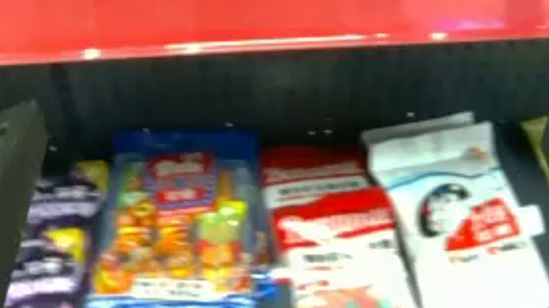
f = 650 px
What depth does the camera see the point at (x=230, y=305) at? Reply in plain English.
From where the picture was taken, the point at (x=230, y=305) is about 23.8in away.
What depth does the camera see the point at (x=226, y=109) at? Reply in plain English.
From where the picture was taken, the point at (x=226, y=109) is about 29.7in away.
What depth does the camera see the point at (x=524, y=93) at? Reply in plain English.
From where the picture was taken, the point at (x=524, y=93) is about 30.8in away.
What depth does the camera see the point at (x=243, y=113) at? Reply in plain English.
From where the picture was taken, the point at (x=243, y=113) is about 30.0in away.
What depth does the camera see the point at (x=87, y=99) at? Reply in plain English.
From where the picture was taken, the point at (x=87, y=99) is about 28.7in away.
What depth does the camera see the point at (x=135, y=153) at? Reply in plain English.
From where the picture was taken, the point at (x=135, y=153) is about 28.4in away.
